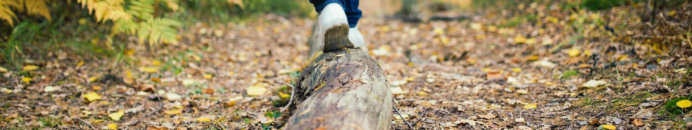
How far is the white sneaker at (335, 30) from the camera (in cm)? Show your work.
Edge pixels: (328, 4), (337, 50)
Real size parallel to the image plane ~ 23.5 cm
Apparent size = sqrt((337 - 328)**2 + (50 - 4)**2) = 47 px
Focal length ~ 390 px
Distance from the camera = focal length * real size / apparent size = 390 * 23.5 / 47 = 195.0 cm
